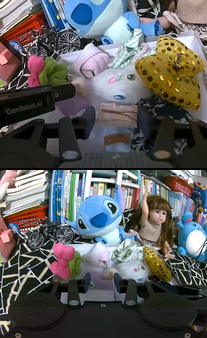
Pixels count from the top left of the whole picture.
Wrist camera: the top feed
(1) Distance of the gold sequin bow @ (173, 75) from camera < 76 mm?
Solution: no
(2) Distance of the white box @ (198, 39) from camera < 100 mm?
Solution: no
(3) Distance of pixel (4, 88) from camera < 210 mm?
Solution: no
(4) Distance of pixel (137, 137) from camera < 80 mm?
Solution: no
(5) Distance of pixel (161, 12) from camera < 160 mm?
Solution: no
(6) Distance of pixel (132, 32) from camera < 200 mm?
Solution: no
